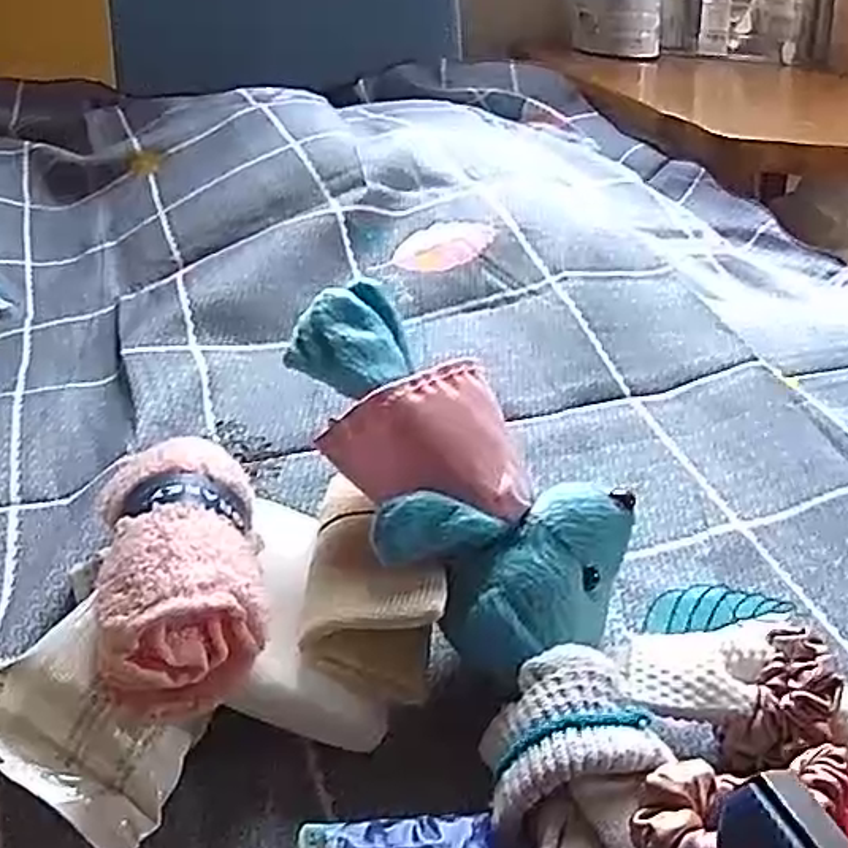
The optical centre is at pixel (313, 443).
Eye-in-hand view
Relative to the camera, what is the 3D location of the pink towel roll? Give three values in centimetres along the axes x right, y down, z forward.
[-3.6, 2.5, 26.5]
